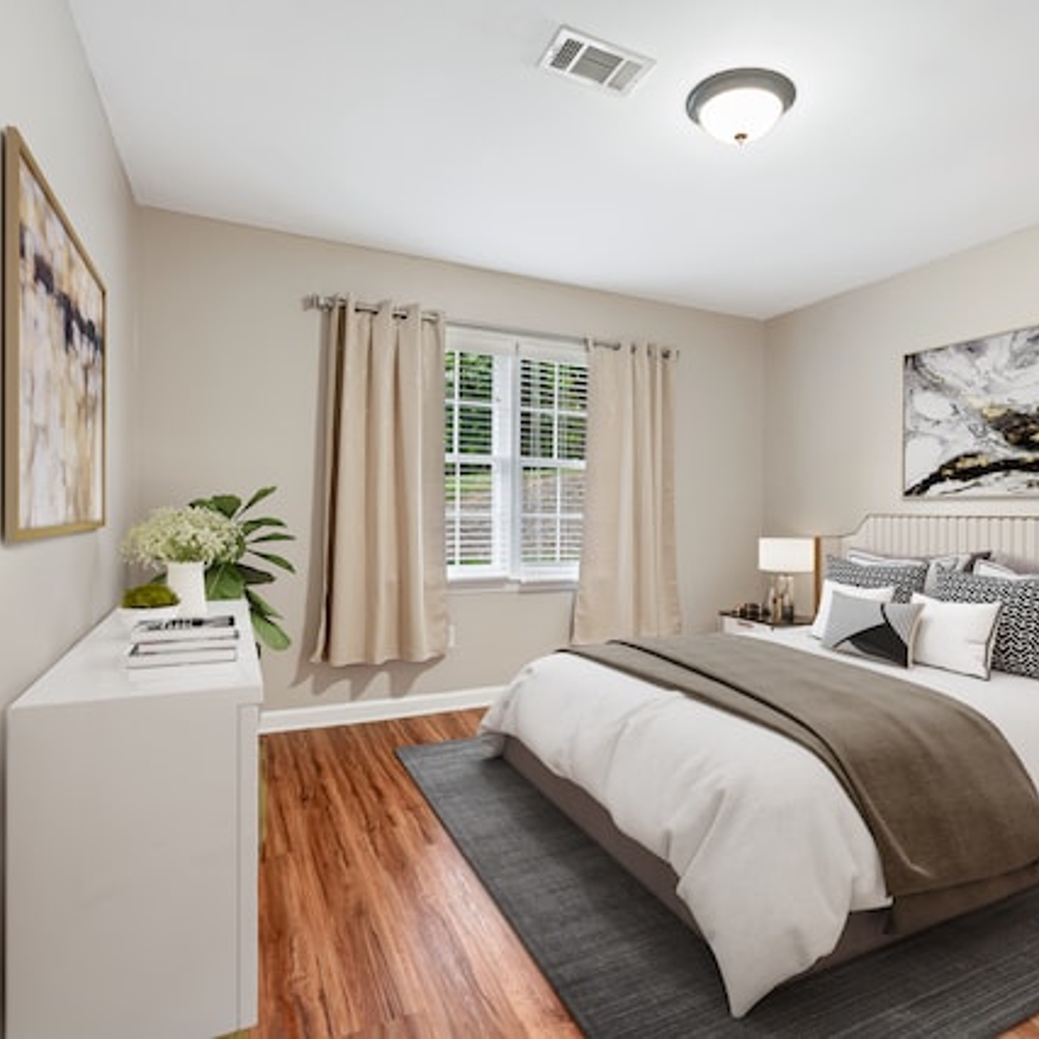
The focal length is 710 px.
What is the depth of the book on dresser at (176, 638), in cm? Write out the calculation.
Edges: (129, 644), (240, 637)
Real size ≈ 26.3 cm
Size in the image = sqrt((240 - 129)^2 + (644 - 637)^2) = 111 px
Depth = focal length * real size / size in the image = 710 * 26.3 / 111 = 168.2 cm
